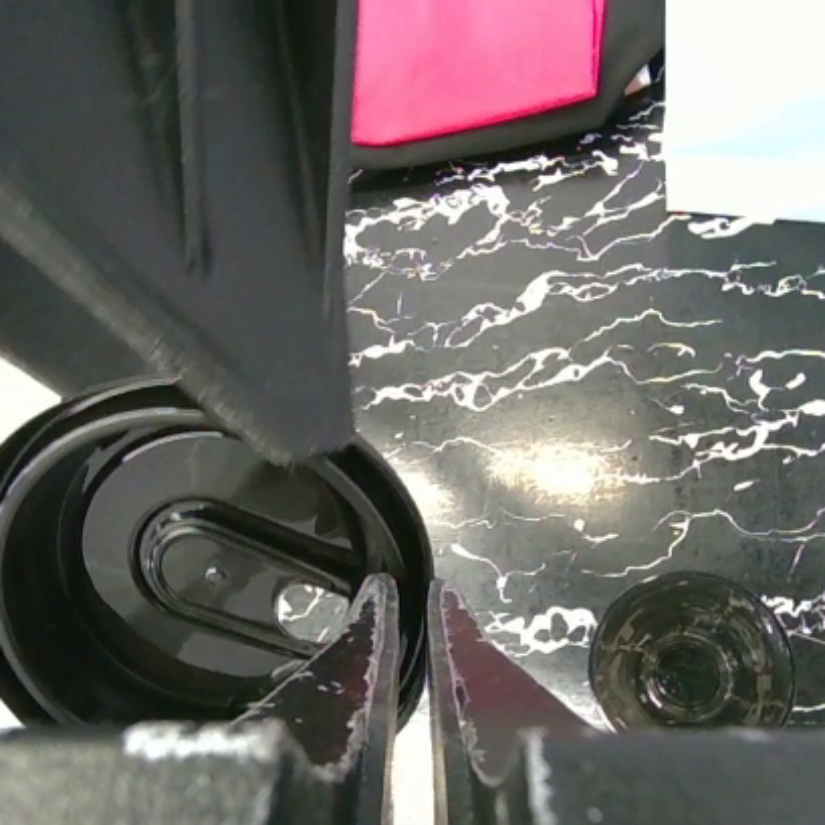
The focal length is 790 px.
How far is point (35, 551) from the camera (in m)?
0.15
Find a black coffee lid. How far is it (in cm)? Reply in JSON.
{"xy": [204, 575], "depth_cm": 16.1}
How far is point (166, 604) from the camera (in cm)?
16.3
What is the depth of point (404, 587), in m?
0.14
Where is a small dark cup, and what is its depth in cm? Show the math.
Pixel: (692, 650)
Edges: (590, 649), (791, 649)
Size in the image = 791 - 590 = 201 px
Real size ≈ 10.7 cm
Depth = focal length · real size / size in the image = 790 · 10.7 / 201 = 42.1 cm
